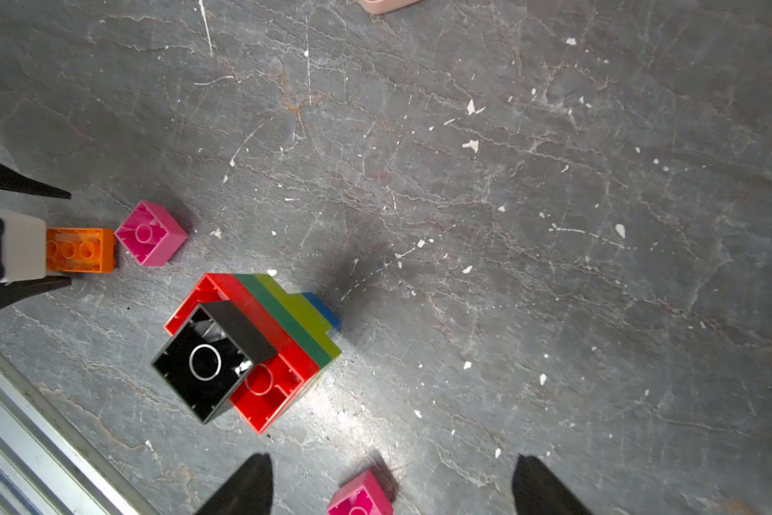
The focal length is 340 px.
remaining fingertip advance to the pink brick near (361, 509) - 7.5 centimetres
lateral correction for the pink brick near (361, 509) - left
